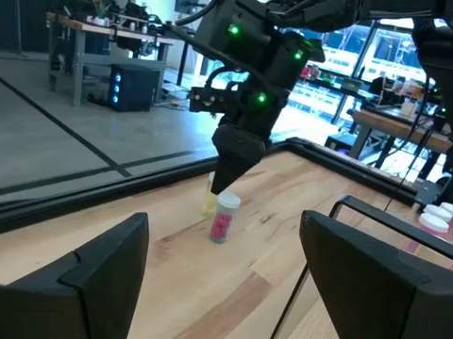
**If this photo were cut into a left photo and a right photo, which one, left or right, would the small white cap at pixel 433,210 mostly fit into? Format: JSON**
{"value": "right"}

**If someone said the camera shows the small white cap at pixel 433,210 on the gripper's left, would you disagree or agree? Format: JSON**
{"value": "disagree"}

